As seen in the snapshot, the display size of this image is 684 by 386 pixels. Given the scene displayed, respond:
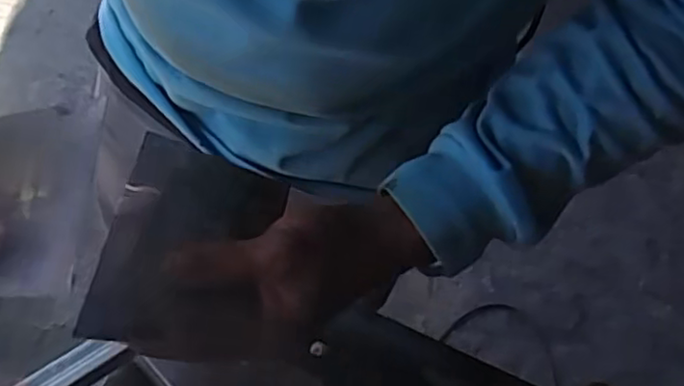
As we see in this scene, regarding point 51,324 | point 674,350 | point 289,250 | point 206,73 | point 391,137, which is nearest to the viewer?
point 289,250

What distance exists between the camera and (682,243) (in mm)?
1413

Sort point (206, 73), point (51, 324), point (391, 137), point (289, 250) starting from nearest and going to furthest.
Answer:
point (289, 250) < point (206, 73) < point (391, 137) < point (51, 324)

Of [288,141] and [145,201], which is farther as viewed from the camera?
[288,141]

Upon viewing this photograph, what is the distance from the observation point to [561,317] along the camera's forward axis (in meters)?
1.266

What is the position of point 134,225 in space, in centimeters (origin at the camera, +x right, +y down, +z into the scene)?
(-11.4, 1.8, 36.4)

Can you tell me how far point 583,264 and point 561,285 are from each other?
71 millimetres

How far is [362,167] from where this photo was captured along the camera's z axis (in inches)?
20.24

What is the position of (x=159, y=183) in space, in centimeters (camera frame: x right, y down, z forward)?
(-10.5, -0.5, 37.9)

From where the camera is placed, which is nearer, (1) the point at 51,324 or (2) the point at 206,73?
(2) the point at 206,73

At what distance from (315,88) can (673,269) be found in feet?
3.983

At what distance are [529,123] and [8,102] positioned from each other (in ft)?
4.469

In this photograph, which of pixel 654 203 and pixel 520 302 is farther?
pixel 654 203

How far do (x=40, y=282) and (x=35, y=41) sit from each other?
4.616 ft

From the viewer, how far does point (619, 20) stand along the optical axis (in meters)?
0.364

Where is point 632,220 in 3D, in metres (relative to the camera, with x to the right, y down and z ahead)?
(0.609, 0.058, 1.389)

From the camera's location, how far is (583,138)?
361 millimetres

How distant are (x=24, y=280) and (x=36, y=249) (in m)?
0.016

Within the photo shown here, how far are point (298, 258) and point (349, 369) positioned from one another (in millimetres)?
144

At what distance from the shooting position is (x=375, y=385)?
454mm

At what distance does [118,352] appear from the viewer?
426 millimetres

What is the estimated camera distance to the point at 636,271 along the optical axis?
1.347 m

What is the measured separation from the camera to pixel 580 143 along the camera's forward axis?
0.362m
